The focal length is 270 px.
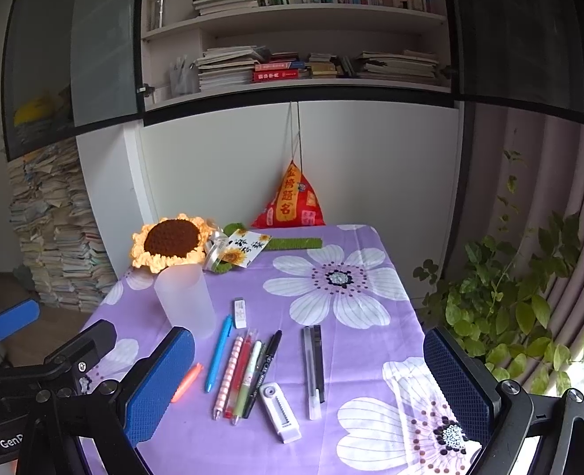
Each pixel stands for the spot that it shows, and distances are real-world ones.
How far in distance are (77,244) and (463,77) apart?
1.684m

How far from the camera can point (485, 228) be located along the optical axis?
735mm

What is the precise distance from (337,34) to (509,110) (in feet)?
2.319

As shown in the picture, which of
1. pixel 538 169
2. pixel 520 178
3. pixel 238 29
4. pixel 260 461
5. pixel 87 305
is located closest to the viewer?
pixel 260 461

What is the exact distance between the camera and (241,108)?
2.424 ft

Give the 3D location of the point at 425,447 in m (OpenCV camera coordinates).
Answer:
(0.136, 0.219, 0.197)

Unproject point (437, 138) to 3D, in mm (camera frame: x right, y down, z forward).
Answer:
(464, -327, 754)

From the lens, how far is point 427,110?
2.345 ft

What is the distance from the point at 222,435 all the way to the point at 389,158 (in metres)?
0.824

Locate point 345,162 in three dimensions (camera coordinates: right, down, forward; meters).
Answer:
(0.161, -0.232, 0.809)

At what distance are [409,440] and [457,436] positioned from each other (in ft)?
0.188

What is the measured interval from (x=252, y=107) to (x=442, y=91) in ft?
1.982

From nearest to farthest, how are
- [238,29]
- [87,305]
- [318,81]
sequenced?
[318,81]
[238,29]
[87,305]

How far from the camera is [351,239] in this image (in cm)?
61.0

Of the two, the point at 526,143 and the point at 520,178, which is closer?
the point at 526,143

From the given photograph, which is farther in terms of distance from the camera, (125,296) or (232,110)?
(232,110)

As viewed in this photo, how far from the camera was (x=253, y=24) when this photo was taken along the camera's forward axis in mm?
746

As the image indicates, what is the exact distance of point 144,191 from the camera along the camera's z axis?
0.839 meters

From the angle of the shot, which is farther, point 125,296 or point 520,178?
point 520,178

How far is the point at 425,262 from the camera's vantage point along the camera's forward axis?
2.421 ft

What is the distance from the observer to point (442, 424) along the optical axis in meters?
0.216

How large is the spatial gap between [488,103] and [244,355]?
83.1 cm

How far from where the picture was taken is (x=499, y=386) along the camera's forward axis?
58mm
